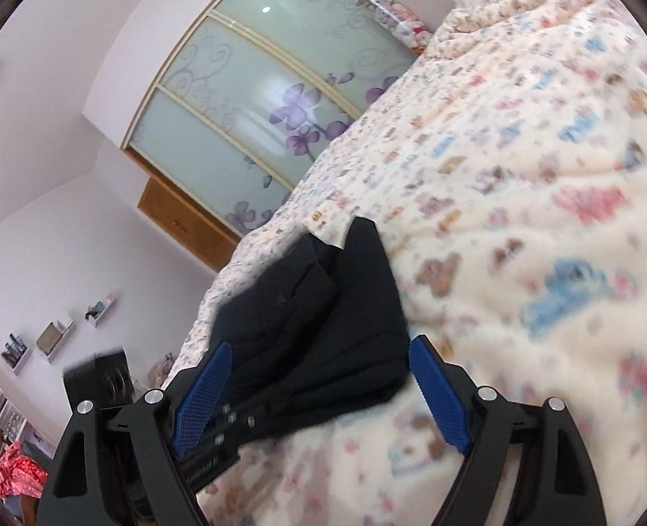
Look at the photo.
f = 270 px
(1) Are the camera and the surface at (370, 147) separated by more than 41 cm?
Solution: yes
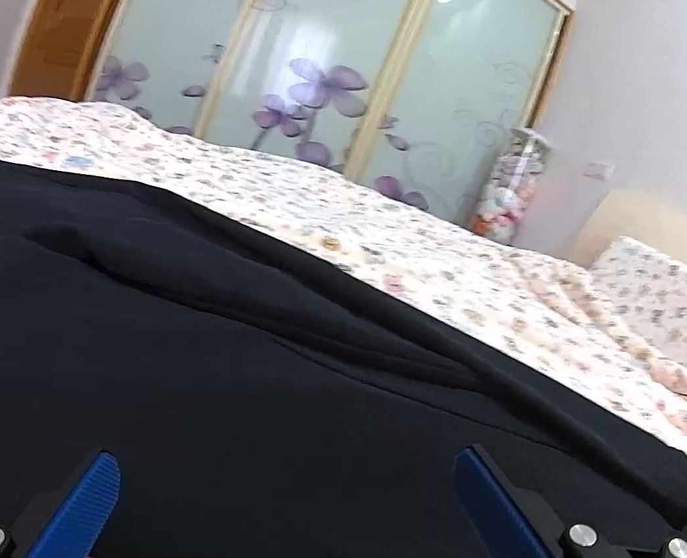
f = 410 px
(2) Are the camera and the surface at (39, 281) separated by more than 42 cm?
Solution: no
